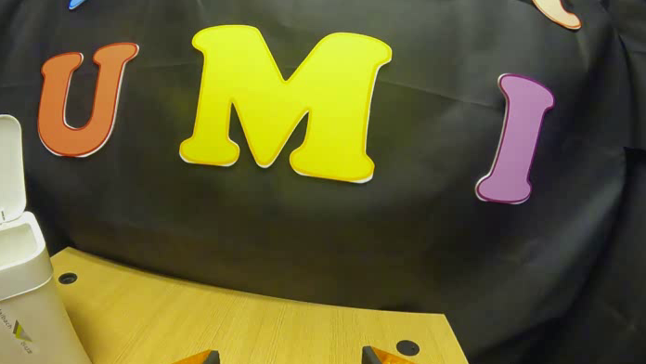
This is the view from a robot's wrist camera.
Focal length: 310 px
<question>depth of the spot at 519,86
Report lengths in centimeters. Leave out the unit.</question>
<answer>49.0</answer>
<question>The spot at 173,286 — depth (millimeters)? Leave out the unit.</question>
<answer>609</answer>
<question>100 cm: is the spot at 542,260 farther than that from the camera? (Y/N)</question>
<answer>N.</answer>
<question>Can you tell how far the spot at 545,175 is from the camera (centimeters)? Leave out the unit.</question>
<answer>52.0</answer>
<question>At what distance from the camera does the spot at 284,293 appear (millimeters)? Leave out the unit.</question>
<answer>642</answer>
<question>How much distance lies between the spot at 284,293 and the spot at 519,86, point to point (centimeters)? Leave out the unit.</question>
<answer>74.4</answer>
